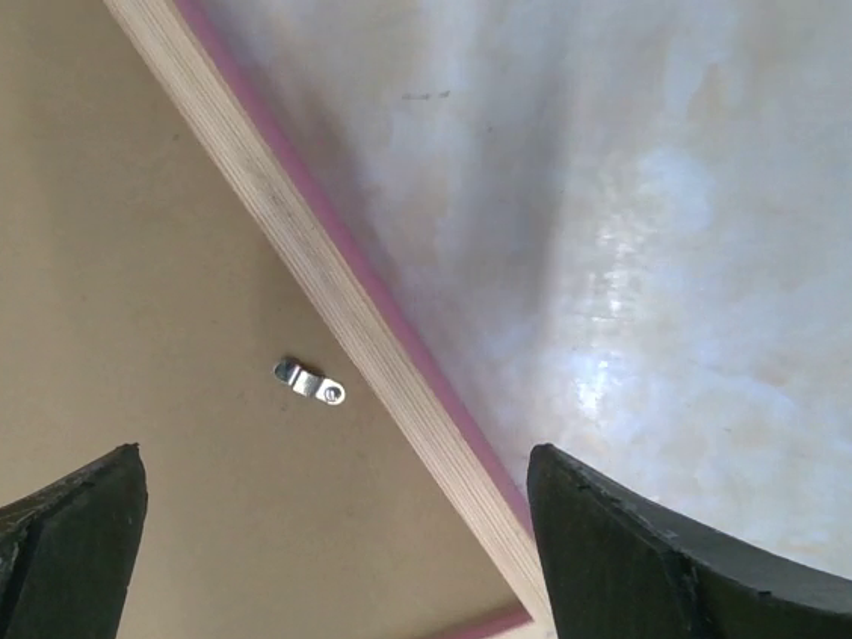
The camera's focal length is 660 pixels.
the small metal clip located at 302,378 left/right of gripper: left
